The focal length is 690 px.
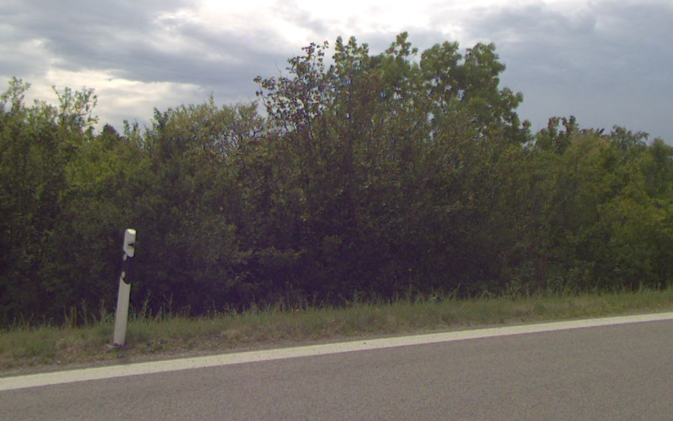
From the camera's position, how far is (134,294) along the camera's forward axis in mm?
11757

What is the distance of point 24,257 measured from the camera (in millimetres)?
12215

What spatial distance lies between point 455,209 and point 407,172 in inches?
48.5

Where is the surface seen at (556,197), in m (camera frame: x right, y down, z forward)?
(5.19, -0.33, 17.12)

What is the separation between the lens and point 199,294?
11616mm

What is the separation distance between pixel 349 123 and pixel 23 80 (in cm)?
682

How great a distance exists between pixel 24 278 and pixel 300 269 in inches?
195

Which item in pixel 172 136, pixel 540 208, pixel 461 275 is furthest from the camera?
pixel 540 208

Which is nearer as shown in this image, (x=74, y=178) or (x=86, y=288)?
(x=86, y=288)

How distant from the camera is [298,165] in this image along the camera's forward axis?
14.1m

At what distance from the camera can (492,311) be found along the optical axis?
844cm

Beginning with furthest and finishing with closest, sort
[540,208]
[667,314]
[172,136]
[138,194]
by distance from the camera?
[540,208] > [172,136] > [138,194] > [667,314]

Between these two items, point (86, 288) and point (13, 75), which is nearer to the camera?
point (86, 288)

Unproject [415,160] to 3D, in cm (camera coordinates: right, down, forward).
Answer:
(182, -115, 1655)

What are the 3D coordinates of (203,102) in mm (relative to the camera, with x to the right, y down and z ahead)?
(-3390, -2619, 17091)

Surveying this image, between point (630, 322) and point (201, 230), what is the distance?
6.91 meters

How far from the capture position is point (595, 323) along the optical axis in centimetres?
819

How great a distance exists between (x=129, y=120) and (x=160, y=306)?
13.3m

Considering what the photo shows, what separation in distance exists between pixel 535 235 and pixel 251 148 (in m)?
7.50

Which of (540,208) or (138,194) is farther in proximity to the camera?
(540,208)

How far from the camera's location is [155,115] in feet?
53.6

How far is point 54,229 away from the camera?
1143 centimetres

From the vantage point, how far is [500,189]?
1635 cm
